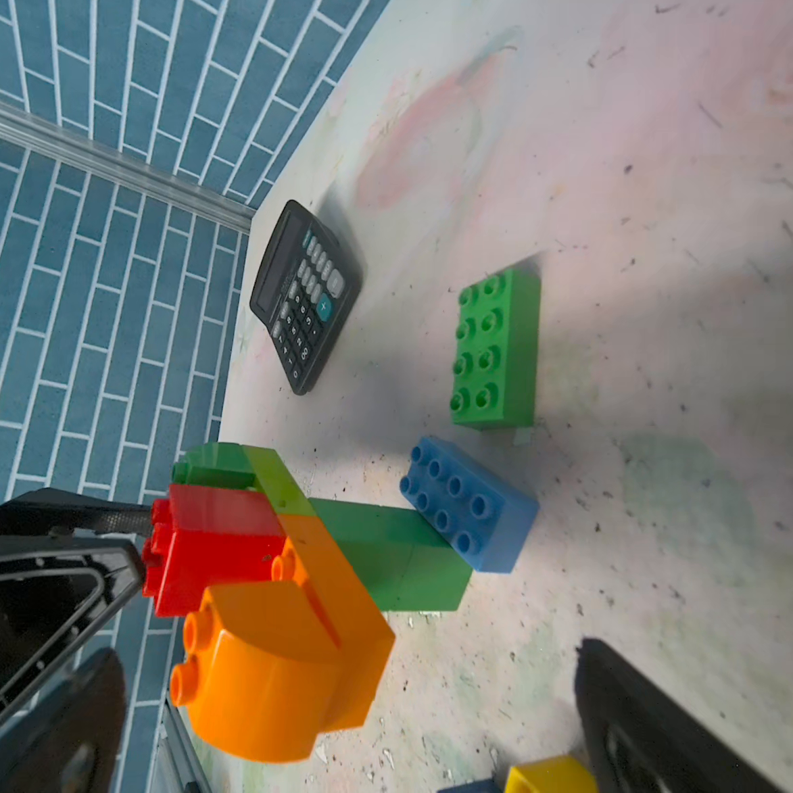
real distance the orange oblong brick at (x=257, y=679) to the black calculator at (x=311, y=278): 34.8 centimetres
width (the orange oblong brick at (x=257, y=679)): 4.2 centimetres
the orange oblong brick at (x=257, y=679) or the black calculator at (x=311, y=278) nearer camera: The orange oblong brick
